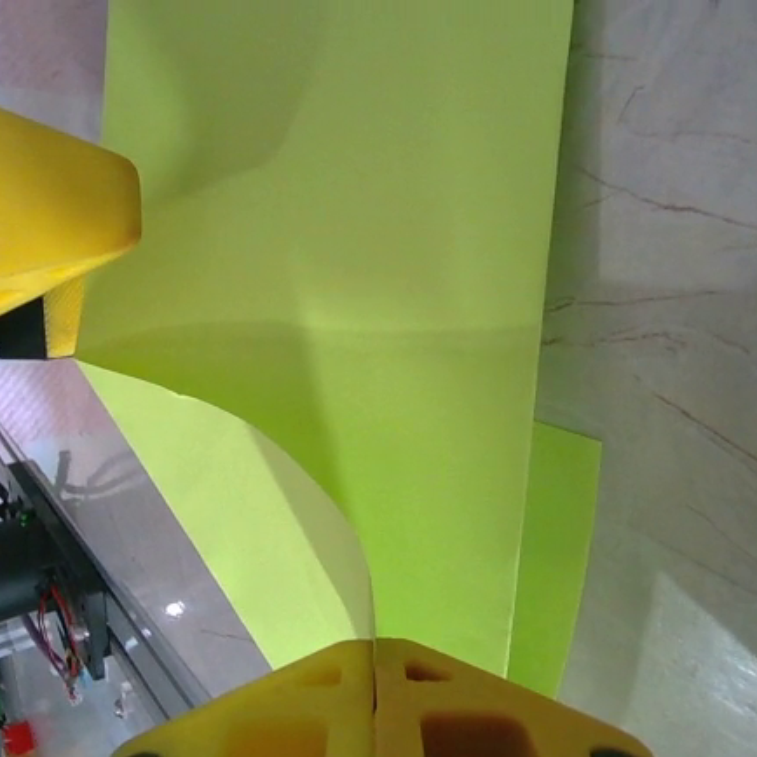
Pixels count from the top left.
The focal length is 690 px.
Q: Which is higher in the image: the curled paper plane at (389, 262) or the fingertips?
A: the curled paper plane at (389, 262)
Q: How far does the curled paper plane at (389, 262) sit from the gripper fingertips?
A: 70 mm
